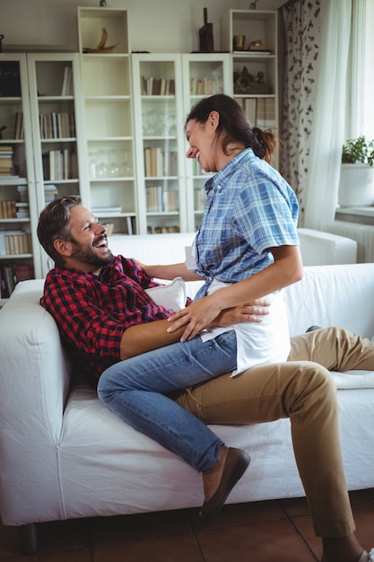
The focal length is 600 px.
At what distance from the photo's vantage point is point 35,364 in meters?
1.57

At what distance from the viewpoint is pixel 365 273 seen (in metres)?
2.43

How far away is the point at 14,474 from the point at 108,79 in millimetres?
3993

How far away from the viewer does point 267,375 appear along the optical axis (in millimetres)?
1530

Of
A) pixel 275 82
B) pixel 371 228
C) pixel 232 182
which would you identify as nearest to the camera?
pixel 232 182

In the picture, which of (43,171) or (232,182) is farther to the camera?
(43,171)

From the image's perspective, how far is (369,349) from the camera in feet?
6.30

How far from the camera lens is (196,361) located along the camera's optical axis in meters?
1.57

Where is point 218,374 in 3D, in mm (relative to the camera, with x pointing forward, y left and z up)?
(1604, -84, -252)

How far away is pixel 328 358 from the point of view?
74.9 inches

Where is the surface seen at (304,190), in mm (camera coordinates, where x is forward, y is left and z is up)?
(4648, -915, 702)

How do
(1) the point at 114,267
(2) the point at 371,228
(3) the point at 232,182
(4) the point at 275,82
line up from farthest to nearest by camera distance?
(4) the point at 275,82, (2) the point at 371,228, (1) the point at 114,267, (3) the point at 232,182

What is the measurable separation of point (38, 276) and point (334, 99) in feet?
8.79

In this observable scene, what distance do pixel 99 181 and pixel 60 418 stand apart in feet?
11.8

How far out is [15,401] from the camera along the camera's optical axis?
61.7 inches

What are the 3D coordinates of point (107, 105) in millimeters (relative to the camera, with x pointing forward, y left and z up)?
(5004, 670, 1471)

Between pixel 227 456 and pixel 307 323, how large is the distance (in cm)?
95

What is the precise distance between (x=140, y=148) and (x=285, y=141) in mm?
1282

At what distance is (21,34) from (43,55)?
0.43 m

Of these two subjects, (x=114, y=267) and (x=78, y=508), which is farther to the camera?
(x=114, y=267)

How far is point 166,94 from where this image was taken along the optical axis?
4.86m

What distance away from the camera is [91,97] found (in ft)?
15.7

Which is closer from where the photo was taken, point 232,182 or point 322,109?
point 232,182
